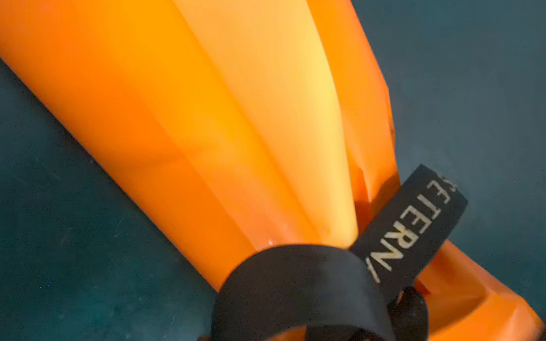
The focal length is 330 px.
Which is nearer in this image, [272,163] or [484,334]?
[272,163]

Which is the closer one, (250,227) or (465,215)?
(250,227)

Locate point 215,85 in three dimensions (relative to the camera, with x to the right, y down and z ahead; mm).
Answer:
(-23, -30, 125)

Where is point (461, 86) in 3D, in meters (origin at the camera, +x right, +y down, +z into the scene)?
(0.139, -0.060, 0.283)

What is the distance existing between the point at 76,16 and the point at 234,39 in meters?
0.056

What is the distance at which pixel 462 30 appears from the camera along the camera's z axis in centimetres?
29.4

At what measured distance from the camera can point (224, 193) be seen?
125 millimetres

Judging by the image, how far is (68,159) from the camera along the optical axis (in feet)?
0.456

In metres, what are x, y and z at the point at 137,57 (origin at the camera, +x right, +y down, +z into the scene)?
(-0.048, -0.037, 0.109)

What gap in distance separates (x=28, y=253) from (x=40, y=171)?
0.034 m

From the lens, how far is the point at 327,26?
5.51 inches

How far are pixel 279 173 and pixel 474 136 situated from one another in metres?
0.204

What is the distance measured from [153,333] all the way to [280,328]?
0.308 feet

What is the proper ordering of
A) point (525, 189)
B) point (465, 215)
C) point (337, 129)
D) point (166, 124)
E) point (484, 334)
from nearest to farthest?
point (166, 124)
point (337, 129)
point (484, 334)
point (465, 215)
point (525, 189)

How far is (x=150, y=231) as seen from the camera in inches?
6.02

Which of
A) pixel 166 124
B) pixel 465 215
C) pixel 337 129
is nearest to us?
pixel 166 124

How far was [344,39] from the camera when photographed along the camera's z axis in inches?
5.74

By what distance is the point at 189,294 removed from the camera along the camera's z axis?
15.8cm

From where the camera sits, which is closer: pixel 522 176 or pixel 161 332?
pixel 161 332

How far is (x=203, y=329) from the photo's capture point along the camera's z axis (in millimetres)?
159

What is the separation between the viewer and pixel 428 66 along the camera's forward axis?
268mm

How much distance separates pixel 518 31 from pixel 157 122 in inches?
13.53

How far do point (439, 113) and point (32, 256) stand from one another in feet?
0.885
